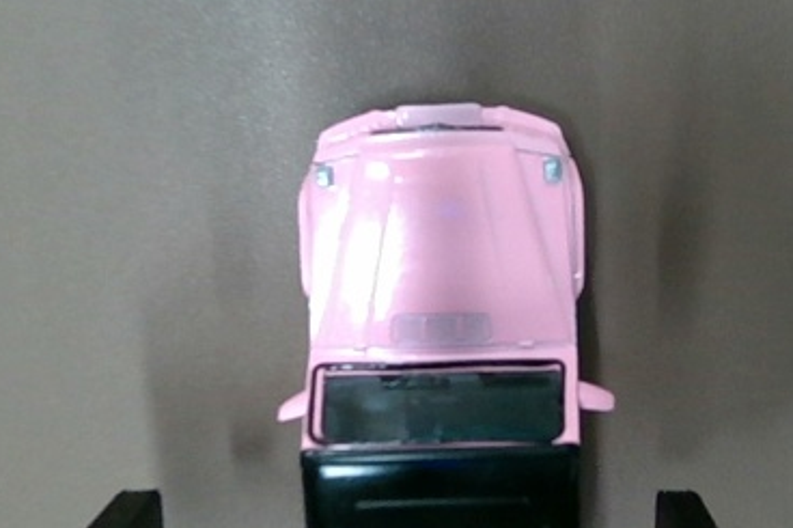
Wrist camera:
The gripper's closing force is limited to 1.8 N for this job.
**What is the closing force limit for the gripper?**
1.8 N

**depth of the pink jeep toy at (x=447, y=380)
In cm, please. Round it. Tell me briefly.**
Around 13 cm.

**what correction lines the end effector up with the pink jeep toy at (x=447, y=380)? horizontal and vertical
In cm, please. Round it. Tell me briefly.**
1 cm right and 4 cm up, roughly.

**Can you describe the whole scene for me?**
A glossy pink toy vehicle with a dark windshield and a black roof rests on a smooth grey surface, with its rear cut off by the bottom of the frame. Two dark gripper tips poke in at the bottom edge, one on either side of it. Nothing else is sitting on the surface in view.

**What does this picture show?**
A pink toy car with a black roof sits on a plain grey surface, seen from above.

